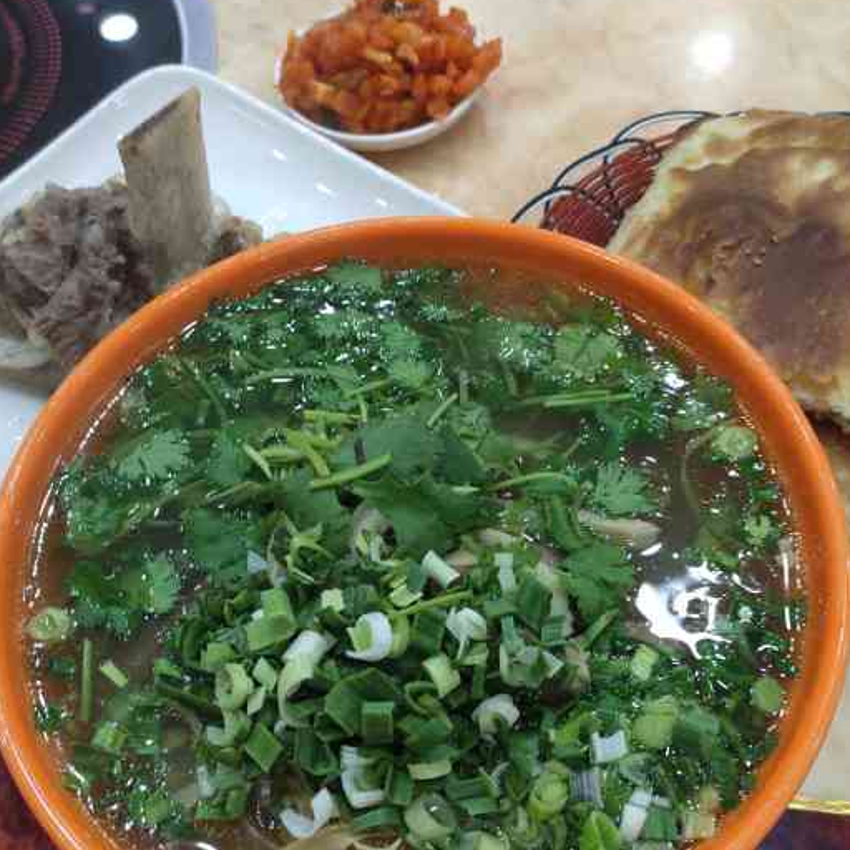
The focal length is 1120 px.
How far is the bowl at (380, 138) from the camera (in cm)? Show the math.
Edges: (272, 75), (472, 109)
Physical size ≈ 8.6 cm
Apparent size = √((472 - 272)² + (109 - 75)²) = 203 px
Distance from the camera = focal length × physical size / apparent size = 1120 × 8.6 / 203 = 47.4 cm
